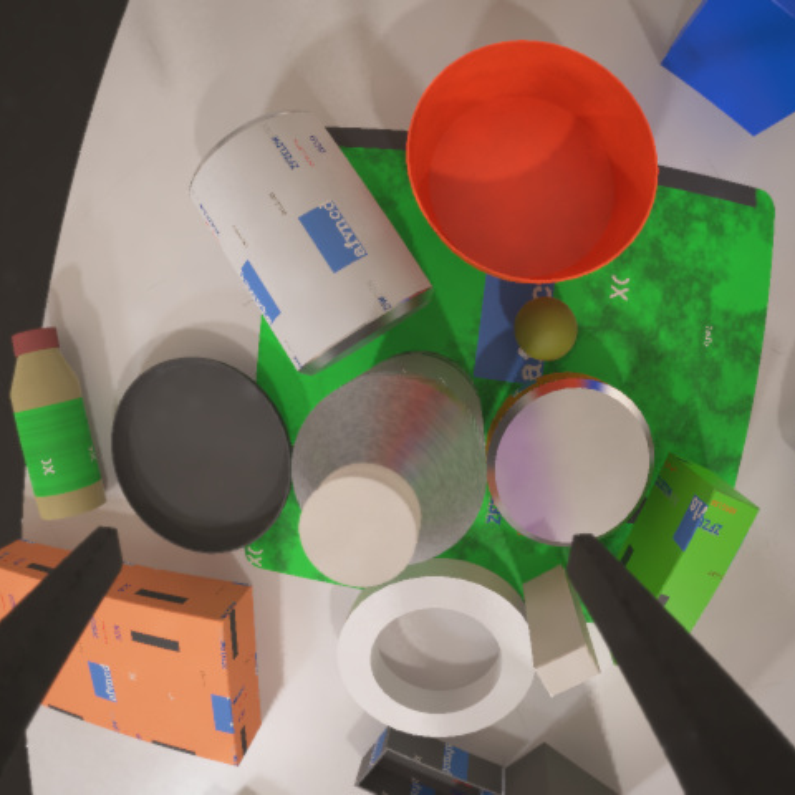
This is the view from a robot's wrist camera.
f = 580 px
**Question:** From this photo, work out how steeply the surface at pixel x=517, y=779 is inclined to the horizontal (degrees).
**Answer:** 90°

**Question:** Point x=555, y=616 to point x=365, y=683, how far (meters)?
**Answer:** 0.124m

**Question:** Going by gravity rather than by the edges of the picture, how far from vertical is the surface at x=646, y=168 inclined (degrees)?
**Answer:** 2°

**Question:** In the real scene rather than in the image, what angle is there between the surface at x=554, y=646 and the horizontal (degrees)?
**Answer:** 90°

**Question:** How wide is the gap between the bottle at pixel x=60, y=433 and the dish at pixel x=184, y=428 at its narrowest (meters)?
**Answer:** 0.014m

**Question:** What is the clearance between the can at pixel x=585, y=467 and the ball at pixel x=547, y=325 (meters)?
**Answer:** 0.008m

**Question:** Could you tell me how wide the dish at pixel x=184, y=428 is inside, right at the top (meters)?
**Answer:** 0.114m

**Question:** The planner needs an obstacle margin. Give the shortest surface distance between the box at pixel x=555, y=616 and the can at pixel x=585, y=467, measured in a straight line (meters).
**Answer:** 0.024m

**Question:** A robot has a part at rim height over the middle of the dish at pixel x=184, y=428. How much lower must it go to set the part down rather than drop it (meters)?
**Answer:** 0.013m

